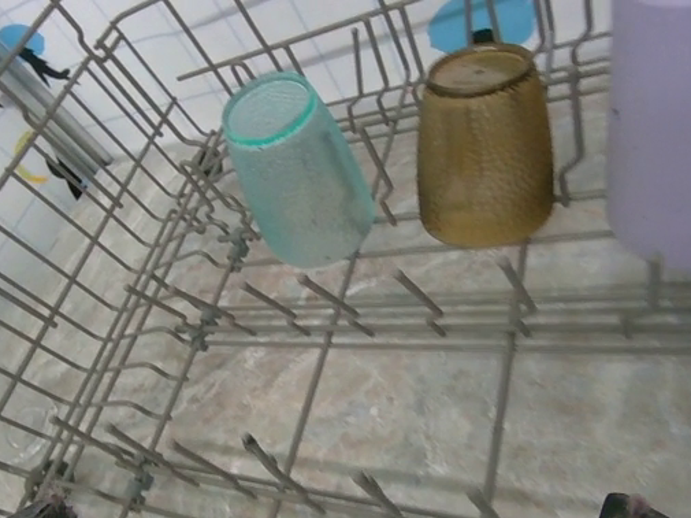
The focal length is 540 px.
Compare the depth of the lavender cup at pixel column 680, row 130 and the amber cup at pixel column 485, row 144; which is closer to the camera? the lavender cup
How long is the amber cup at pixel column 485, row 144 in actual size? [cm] 9.7 centimetres
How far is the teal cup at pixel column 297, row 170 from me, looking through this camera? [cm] 28.7 centimetres
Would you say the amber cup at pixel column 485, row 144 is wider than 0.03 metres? yes
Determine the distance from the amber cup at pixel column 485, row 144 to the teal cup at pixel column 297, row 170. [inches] 3.9 inches
